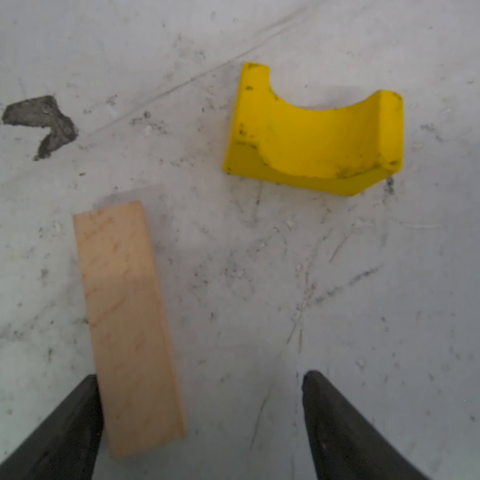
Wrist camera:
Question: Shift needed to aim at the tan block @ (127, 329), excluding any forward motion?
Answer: left 0.024 m / up 0.020 m

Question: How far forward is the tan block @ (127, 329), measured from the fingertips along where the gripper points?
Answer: 0.005 m

